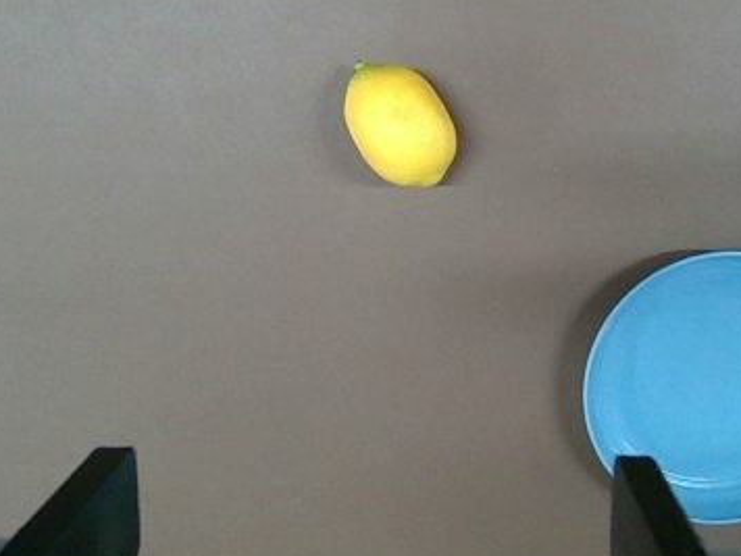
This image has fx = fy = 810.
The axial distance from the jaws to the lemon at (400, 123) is 346 mm.
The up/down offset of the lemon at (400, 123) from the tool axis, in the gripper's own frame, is 73 mm up.
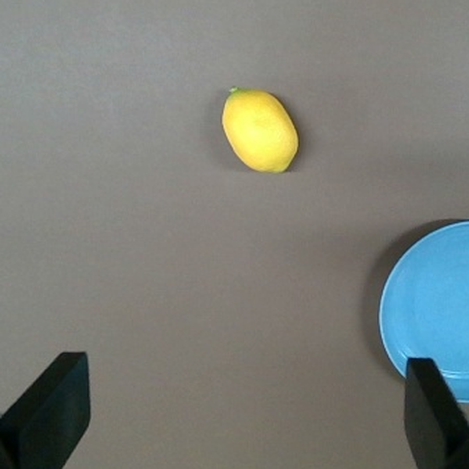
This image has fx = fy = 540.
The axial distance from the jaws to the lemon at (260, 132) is 340 mm.
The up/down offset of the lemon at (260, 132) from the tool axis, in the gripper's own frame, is 77 mm up.
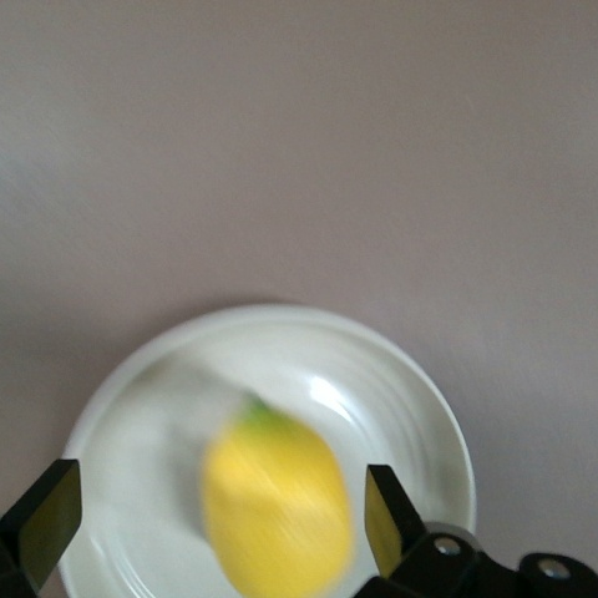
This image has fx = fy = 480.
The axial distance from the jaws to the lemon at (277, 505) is 11 mm.
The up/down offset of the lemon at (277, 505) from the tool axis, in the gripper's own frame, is 13 mm down.
